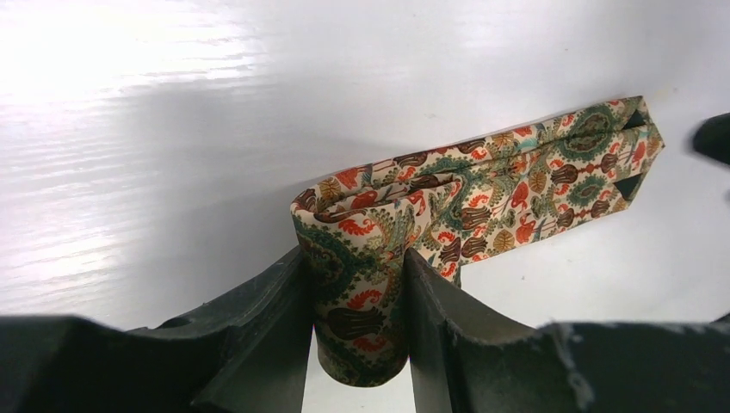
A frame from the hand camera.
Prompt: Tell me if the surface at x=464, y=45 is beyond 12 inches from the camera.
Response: No.

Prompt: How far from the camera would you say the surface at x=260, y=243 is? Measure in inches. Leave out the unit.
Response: 6

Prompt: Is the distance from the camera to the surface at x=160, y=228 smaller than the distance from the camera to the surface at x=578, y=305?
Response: Yes.

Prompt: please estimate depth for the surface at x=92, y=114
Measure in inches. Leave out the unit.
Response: 5

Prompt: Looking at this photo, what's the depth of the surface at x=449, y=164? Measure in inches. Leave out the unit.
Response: 7

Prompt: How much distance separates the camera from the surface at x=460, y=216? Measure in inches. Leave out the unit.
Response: 7

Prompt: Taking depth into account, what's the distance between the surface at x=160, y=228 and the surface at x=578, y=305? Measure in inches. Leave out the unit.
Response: 11

